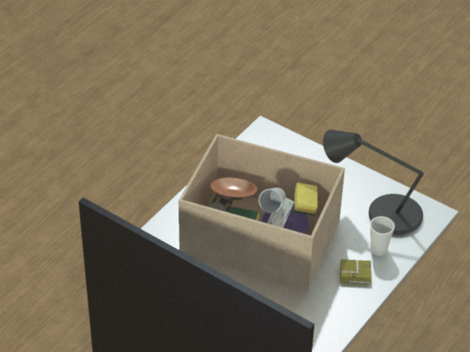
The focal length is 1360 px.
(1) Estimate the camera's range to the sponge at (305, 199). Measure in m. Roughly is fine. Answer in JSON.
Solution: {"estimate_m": 3.9}
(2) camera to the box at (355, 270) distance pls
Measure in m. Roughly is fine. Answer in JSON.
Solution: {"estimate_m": 3.9}
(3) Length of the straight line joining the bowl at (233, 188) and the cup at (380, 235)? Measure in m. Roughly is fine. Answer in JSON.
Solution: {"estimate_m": 0.5}
